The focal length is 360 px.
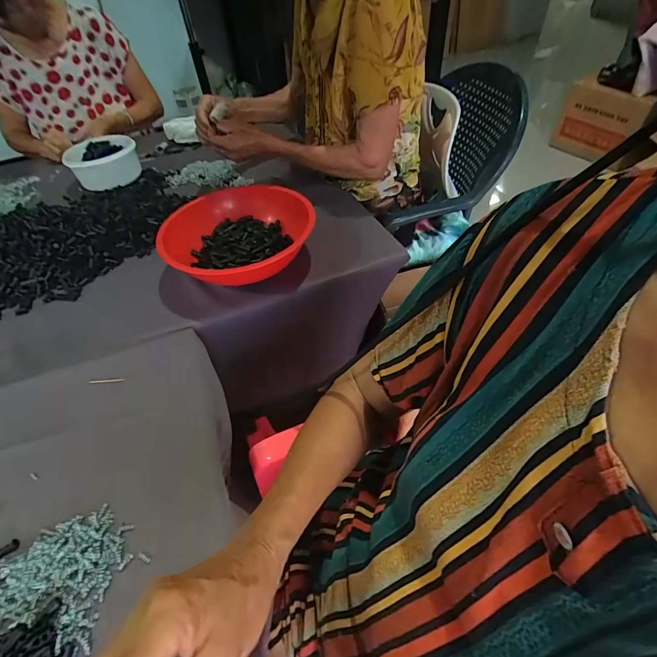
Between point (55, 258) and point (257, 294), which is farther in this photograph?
point (55, 258)

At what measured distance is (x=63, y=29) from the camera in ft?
3.037

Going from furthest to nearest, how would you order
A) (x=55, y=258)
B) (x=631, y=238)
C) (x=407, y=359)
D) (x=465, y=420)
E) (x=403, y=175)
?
(x=403, y=175) → (x=55, y=258) → (x=407, y=359) → (x=465, y=420) → (x=631, y=238)

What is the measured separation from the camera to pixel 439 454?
24.5 cm

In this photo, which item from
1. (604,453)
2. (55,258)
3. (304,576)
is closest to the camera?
(604,453)

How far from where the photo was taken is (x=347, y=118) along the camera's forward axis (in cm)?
67.0

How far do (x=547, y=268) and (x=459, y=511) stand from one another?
15.4cm

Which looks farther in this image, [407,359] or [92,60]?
[92,60]

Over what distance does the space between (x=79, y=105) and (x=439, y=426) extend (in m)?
1.324

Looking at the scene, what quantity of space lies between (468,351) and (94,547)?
0.376m

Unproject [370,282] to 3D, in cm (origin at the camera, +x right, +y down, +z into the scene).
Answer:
(7.4, -8.2, 63.8)

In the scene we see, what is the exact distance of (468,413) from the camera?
233 millimetres

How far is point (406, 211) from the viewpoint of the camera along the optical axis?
73.9 centimetres

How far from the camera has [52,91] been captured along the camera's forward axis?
1.001 m

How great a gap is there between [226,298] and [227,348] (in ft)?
0.291

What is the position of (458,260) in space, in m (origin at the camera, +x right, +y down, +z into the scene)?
(0.091, -0.047, 0.253)

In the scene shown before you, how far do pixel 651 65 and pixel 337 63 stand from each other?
1630 mm

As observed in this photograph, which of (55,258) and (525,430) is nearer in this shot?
(525,430)

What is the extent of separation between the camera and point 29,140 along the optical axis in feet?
3.496

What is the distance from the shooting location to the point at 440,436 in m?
0.248

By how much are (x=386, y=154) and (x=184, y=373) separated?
572mm

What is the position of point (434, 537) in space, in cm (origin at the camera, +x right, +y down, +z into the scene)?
(7.0, 13.7, 23.9)

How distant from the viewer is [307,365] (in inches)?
28.19
